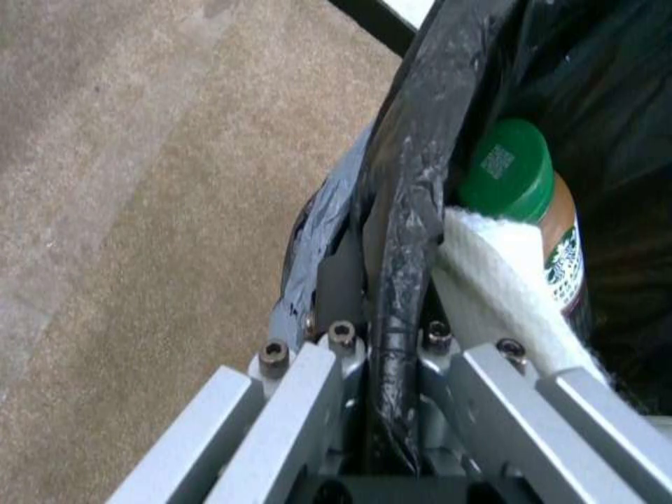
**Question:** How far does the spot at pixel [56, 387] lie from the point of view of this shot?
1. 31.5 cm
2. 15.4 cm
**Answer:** 1. 31.5 cm

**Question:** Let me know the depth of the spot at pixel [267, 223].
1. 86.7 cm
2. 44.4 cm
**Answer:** 2. 44.4 cm

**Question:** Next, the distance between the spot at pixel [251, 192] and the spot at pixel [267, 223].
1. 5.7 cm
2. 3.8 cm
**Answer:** 2. 3.8 cm

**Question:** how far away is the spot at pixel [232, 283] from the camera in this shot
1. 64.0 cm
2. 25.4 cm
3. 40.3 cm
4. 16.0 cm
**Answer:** 3. 40.3 cm

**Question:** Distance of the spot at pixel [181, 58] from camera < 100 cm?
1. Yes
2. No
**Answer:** 1. Yes

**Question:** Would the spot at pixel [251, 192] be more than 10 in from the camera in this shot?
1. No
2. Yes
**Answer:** 2. Yes

